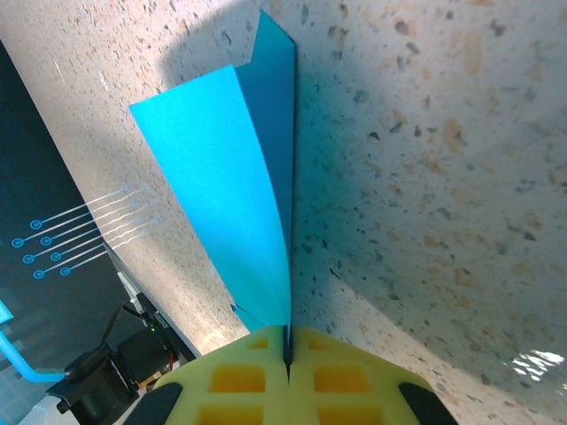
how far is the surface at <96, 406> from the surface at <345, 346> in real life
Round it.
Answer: 18 inches
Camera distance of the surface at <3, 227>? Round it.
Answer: 24 inches
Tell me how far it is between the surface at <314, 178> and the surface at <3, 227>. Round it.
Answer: 29 inches
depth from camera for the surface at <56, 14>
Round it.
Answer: 8 inches
